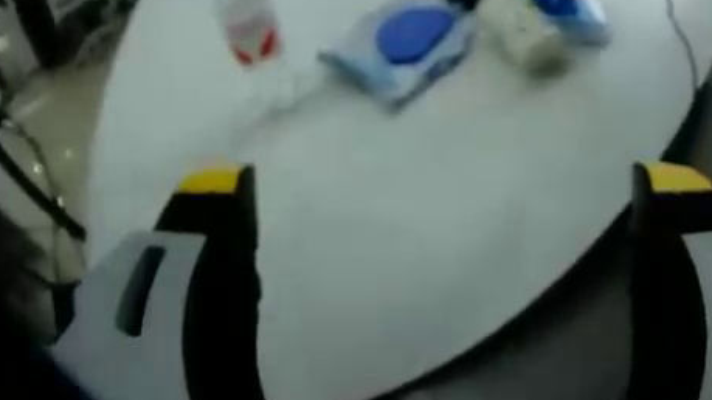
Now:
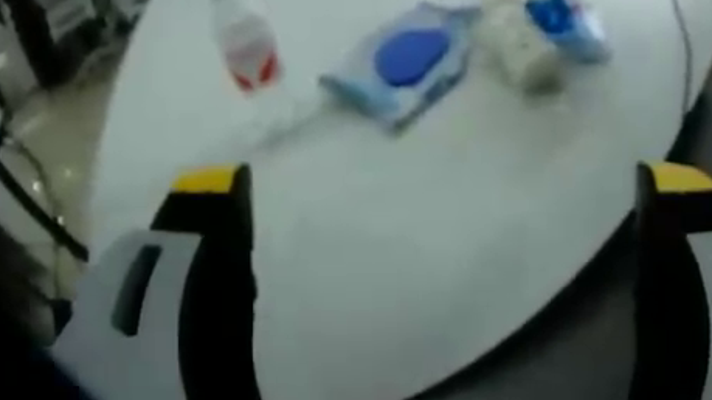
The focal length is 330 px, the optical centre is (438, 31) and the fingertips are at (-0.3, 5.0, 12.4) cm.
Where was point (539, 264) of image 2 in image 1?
[538, 250]
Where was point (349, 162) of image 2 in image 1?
[349, 140]
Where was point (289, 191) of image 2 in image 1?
[289, 170]
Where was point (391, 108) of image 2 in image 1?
[391, 86]
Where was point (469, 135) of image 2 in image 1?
[470, 116]
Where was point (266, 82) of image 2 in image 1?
[266, 57]
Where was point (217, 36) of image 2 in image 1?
[218, 11]
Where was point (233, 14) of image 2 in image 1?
out of view
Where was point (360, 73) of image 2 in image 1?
[361, 50]
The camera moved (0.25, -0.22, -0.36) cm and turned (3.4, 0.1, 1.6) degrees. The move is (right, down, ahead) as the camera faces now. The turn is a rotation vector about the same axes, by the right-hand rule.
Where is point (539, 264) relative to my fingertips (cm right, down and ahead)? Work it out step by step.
Same point in image 1: (538, 250)
Lens distortion: too large to triangulate
Depth by eye ~ 17.9 cm
Right of the camera ~ 7.0 cm
Down from the camera ~ 16.2 cm
Offset = (right, down, depth) - fingertips = (7.0, 16.2, 17.9) - (-0.3, 5.0, 12.4) = (7.3, 11.2, 5.5) cm
Would closing now pinch that exact spot? no
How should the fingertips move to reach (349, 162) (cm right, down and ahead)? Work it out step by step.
Same point in image 1: (349, 140)
Lens distortion: small
Without the rotation = (349, 140) rotated by (-3.4, -0.1, -1.6) degrees = (350, 165)
Shift in y = 165 - 162 = 3 px, too small to triangulate
Depth by eye ~ 27.0 cm
Right of the camera ~ -7.9 cm
Down from the camera ~ 11.7 cm
Offset = (right, down, depth) - fingertips = (-7.9, 11.7, 27.0) - (-0.3, 5.0, 12.4) = (-7.6, 6.7, 14.6) cm
Would closing now pinch that exact spot? no
